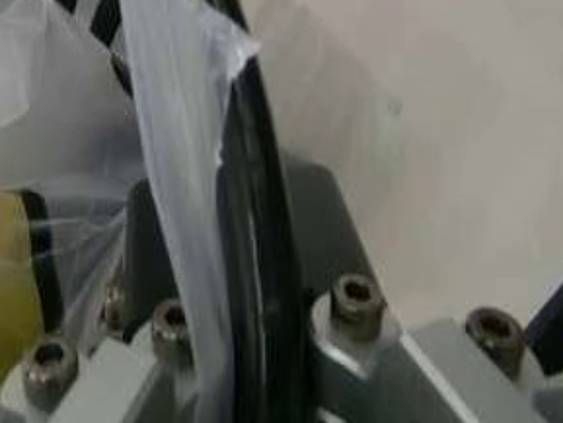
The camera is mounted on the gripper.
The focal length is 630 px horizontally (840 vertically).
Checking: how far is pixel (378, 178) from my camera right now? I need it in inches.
From the viewpoint of this photo, pixel (378, 178) is 17.4 inches away.
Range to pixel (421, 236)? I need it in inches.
Pixel (421, 236) appears at a camera distance of 18.6 inches.
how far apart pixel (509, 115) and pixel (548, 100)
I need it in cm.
The estimated distance from pixel (548, 100) to pixel (509, 115) is 2.7 centimetres.
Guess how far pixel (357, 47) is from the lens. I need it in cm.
Measured from the camera, pixel (357, 47) is 41.0 centimetres away.
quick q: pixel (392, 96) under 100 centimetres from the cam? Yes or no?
yes
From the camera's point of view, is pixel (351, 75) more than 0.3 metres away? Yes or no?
yes
